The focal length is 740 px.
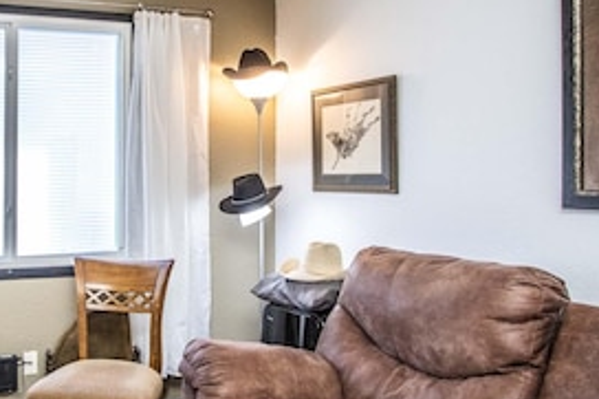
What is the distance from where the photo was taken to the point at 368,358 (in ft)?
9.06

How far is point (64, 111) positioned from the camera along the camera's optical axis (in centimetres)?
393

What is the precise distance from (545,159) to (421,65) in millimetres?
788

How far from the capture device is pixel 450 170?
310cm

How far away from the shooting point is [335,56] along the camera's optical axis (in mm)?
3859

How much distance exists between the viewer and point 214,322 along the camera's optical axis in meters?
4.26

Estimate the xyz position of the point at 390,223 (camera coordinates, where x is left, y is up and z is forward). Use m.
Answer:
(-0.41, -0.11, 3.44)

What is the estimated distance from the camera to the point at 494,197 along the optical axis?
114 inches

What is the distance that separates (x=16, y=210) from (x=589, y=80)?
110 inches

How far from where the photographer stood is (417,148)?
3284mm

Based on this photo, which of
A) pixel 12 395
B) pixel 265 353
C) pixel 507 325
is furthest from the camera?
pixel 12 395

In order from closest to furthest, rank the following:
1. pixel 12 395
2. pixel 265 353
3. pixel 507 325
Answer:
1. pixel 507 325
2. pixel 265 353
3. pixel 12 395

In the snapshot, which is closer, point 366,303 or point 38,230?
point 366,303

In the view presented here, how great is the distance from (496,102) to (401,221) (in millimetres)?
732

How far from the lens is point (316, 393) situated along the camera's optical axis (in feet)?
9.00

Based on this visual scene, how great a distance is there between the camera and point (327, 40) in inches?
155

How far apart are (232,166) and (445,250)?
5.25 ft

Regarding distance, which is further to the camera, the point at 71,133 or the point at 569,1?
the point at 71,133

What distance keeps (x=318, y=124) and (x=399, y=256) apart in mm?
1310

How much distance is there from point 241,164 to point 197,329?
982mm

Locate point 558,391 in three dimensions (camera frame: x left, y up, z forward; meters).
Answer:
(-0.76, -0.57, 2.23)

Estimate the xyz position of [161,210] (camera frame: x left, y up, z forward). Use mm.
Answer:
(747, -61, 3970)

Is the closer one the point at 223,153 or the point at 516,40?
the point at 516,40
